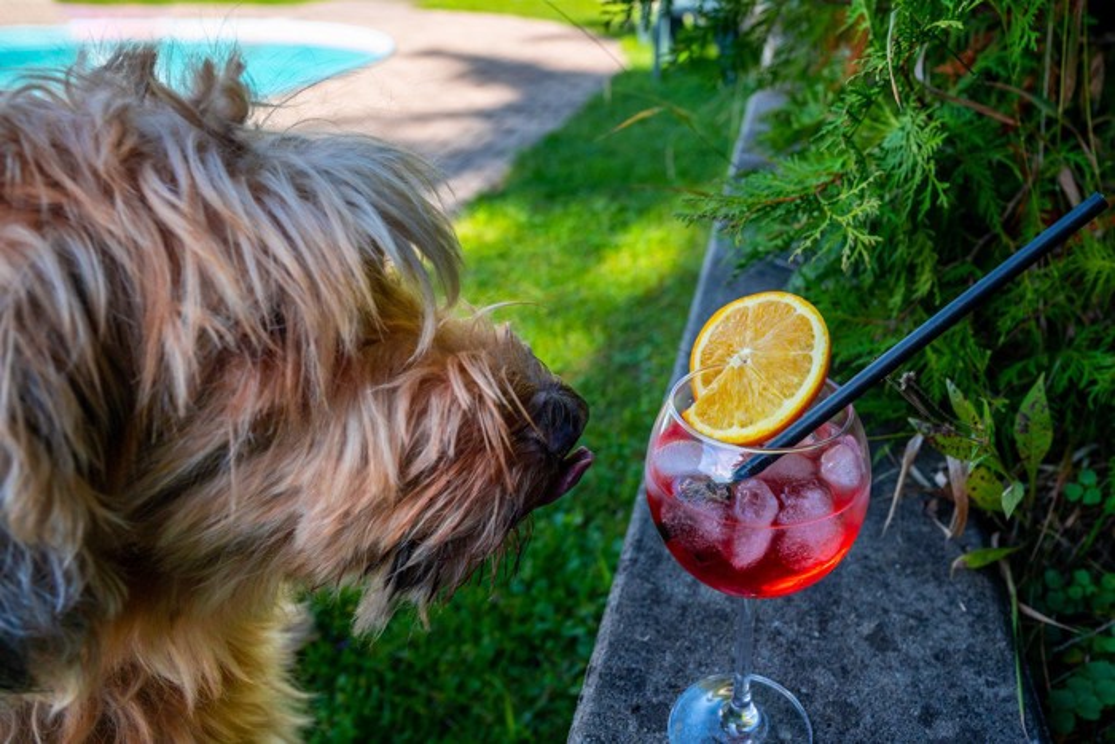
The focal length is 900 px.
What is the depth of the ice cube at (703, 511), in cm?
40.4
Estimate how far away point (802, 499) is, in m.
0.394
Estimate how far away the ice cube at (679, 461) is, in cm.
41.5
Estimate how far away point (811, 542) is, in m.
0.393
